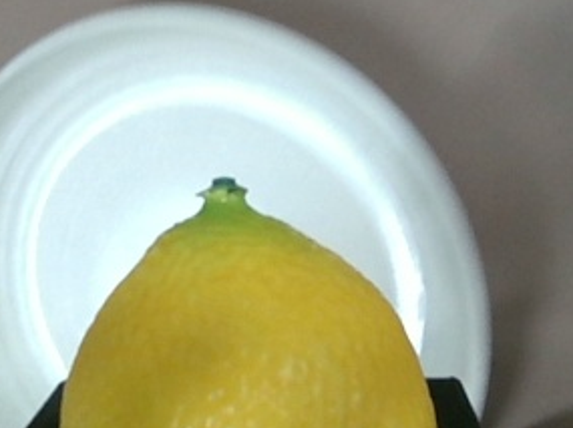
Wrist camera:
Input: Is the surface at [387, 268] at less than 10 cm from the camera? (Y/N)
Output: N.
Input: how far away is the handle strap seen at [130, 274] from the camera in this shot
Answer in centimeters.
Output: I don't see any handle strap in this image.
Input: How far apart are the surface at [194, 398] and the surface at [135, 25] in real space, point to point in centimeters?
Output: My estimate is 15.1 cm.
